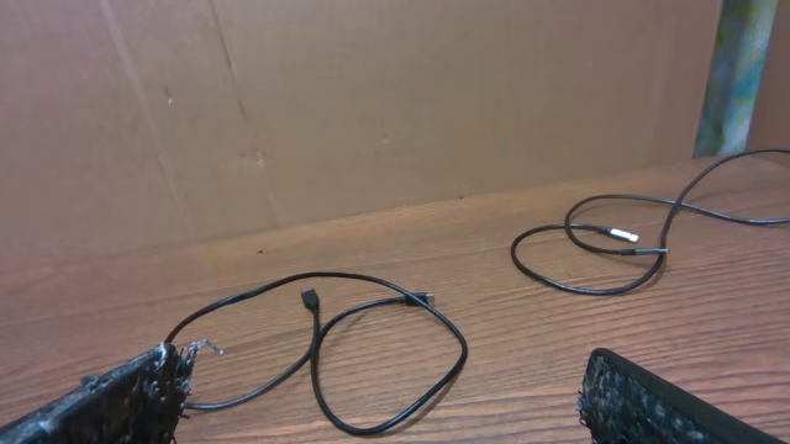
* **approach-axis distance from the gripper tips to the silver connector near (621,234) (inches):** 13
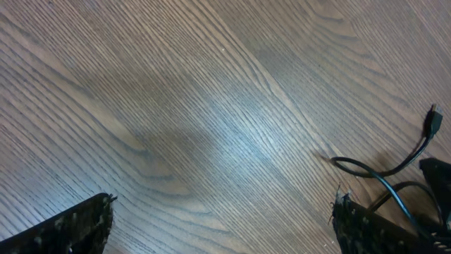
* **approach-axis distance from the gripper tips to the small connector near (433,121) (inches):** 8
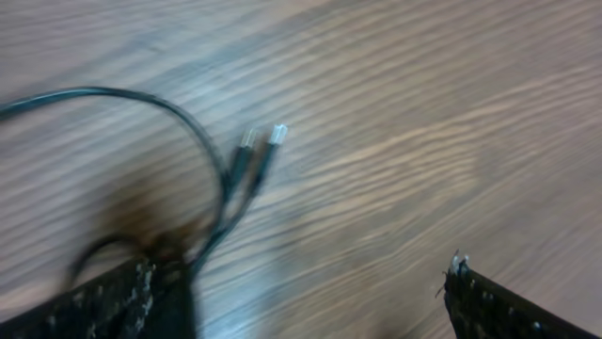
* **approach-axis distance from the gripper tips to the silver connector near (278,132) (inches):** 6
